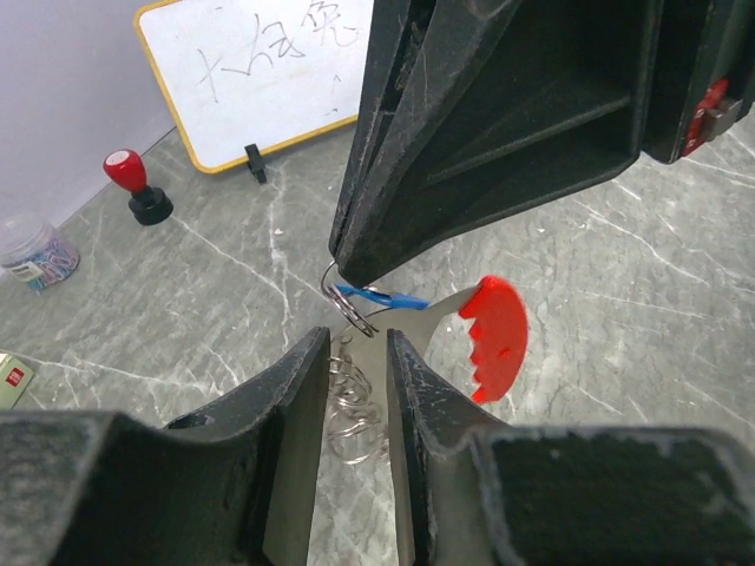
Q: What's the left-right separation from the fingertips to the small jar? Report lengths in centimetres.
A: 33.1cm to the left
